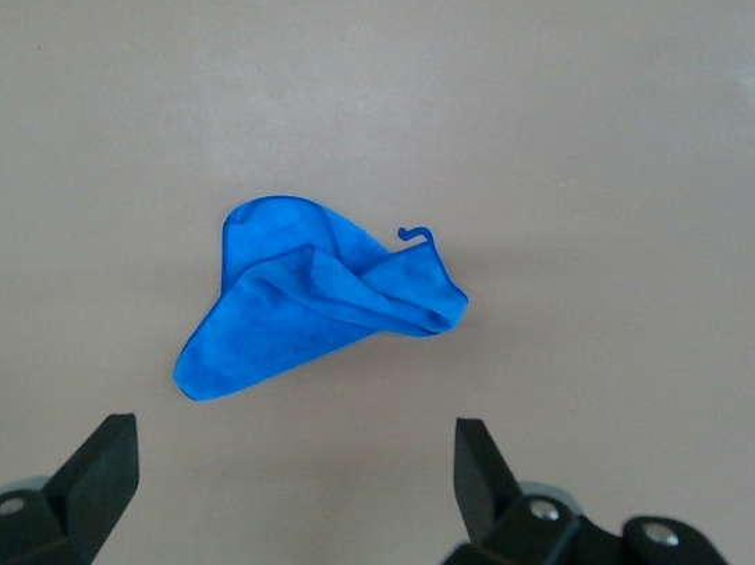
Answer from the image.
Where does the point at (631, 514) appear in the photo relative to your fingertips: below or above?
below

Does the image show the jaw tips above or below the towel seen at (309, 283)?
below

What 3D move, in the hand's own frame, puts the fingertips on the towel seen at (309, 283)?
left by 0.5 in, down by 1.5 in, forward by 15.4 in

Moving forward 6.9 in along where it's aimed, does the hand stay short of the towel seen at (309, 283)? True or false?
true

